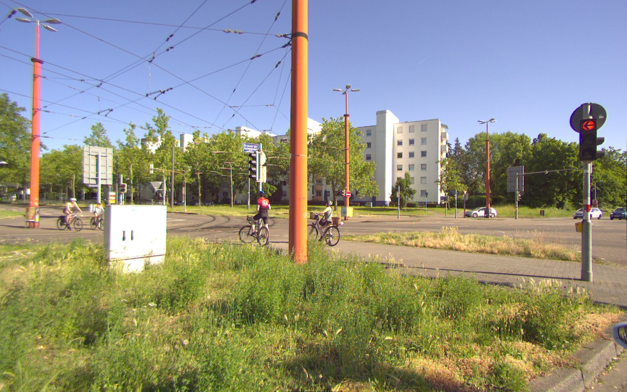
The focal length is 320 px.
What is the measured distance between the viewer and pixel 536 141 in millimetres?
75421

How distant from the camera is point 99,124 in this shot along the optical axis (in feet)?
183

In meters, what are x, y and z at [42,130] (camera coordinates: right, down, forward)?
(-16.14, -3.85, 19.00)

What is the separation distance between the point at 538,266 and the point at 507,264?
649 mm

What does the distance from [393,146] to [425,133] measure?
743 cm

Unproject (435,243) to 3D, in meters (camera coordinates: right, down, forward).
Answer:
(4.23, 1.55, 11.40)

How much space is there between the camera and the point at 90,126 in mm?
54415

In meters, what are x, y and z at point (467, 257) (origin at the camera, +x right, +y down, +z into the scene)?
(4.16, 1.56, 8.83)

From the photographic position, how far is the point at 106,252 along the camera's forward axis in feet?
21.1

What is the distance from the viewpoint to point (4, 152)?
55.2 metres

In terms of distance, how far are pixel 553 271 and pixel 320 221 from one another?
7.11 metres

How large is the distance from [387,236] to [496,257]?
5021 millimetres

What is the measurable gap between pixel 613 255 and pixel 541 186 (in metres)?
58.8

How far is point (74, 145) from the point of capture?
62172 millimetres

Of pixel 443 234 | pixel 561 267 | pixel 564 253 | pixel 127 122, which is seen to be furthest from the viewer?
pixel 127 122

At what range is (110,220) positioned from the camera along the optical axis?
6469 millimetres

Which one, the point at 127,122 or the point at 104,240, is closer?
the point at 104,240

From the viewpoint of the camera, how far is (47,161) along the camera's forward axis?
67953mm

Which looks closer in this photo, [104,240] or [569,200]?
[104,240]

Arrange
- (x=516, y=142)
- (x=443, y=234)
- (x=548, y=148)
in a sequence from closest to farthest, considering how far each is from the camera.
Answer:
1. (x=443, y=234)
2. (x=548, y=148)
3. (x=516, y=142)

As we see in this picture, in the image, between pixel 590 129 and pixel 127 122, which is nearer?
pixel 590 129

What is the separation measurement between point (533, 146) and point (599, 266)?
2591 inches

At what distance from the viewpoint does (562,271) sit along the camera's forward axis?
7076 mm
